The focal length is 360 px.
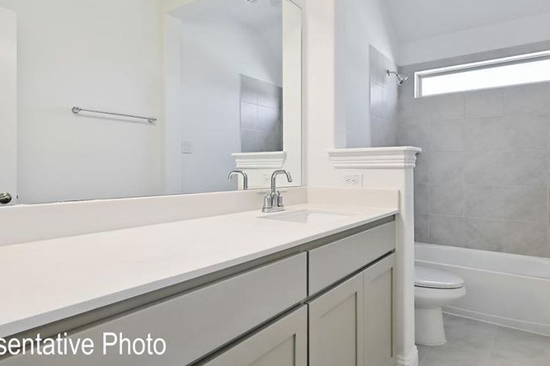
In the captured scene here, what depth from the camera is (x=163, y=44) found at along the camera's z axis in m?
1.37

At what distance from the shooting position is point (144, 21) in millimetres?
1287

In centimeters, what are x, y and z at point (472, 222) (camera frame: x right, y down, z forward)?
(178, 36, 326)

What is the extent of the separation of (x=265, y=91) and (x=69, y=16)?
1.05 metres

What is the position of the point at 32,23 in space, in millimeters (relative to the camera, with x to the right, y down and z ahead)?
(-695, -458, 1003)

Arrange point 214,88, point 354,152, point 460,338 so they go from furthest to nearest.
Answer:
point 460,338, point 354,152, point 214,88

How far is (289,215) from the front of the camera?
5.58 feet

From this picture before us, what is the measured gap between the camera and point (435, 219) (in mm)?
3441

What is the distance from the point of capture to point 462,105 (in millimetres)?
3300

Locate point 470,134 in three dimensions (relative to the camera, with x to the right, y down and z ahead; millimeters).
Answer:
(1772, -440, 3269)

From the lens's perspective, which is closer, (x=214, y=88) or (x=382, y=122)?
(x=214, y=88)

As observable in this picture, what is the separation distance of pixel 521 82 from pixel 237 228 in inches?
121

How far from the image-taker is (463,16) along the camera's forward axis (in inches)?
124

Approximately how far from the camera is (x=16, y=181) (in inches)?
38.9

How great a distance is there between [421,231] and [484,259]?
0.56m

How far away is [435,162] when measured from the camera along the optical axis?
3.44 m

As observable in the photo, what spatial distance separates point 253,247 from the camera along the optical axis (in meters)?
0.92

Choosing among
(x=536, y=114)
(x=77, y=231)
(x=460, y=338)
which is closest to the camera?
(x=77, y=231)

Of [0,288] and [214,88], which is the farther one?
[214,88]

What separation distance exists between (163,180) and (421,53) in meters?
3.07

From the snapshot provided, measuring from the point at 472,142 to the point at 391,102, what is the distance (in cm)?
81

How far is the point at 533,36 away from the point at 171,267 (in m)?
3.52
